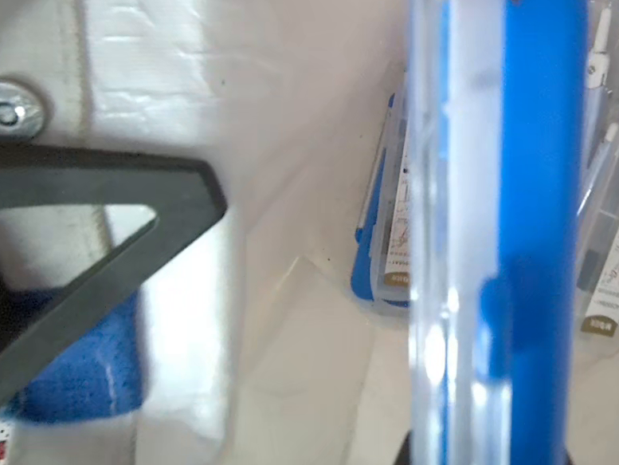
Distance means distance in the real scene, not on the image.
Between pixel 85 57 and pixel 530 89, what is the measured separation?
0.385ft

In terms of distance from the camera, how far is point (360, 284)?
0.329 m

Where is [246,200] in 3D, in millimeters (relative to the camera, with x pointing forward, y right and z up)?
(163, -16, 9)

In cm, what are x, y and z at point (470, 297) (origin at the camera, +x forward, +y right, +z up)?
(5.4, 1.7, -0.6)

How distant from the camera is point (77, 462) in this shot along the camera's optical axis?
0.180 meters

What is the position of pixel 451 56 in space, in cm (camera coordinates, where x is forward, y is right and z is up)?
(4.8, 1.3, 1.6)

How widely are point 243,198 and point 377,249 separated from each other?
0.564ft

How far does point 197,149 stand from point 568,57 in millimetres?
114

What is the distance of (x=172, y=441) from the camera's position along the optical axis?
0.602ft

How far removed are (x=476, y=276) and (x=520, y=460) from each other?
0.065ft

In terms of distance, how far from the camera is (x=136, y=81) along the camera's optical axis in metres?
0.141

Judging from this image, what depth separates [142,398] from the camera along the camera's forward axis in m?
0.179

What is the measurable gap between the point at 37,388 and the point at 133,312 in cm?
2.9

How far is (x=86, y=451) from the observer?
0.180 m

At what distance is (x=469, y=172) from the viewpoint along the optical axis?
1.99 inches

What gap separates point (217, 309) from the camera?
0.553 ft

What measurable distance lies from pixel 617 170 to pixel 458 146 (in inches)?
8.50

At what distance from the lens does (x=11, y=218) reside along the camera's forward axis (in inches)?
6.05
